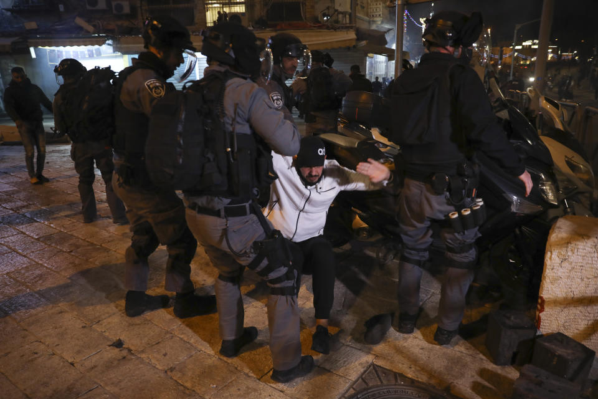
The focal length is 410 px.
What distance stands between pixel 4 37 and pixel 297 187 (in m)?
21.8

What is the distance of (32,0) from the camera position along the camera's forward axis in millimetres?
19891

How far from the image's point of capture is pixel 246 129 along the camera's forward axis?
86.7 inches

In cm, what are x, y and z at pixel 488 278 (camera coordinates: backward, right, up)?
(-355, 163, -68)

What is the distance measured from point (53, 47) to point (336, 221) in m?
18.9

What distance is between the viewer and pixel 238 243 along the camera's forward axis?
232 centimetres

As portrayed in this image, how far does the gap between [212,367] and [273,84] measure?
2.28 metres

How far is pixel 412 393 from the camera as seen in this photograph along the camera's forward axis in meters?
2.36

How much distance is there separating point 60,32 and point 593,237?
827 inches

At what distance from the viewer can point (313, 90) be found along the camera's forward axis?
566cm

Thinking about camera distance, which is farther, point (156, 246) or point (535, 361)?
point (156, 246)

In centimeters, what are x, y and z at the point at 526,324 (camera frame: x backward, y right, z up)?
(-257, 141, -78)

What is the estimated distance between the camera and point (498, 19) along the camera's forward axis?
146 ft

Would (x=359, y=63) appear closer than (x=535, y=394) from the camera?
No

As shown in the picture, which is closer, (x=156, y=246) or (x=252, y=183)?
(x=252, y=183)

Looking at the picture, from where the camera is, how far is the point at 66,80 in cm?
476

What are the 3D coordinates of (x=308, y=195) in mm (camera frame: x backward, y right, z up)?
(-2791, 61, 27)

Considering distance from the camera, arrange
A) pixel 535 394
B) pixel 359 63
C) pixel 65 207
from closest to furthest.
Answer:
pixel 535 394 → pixel 65 207 → pixel 359 63

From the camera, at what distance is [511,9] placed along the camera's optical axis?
42.2 m

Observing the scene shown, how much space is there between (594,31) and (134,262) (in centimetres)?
4828

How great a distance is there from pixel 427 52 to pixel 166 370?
2667mm

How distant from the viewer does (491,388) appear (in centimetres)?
241

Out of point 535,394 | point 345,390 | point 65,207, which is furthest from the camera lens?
point 65,207
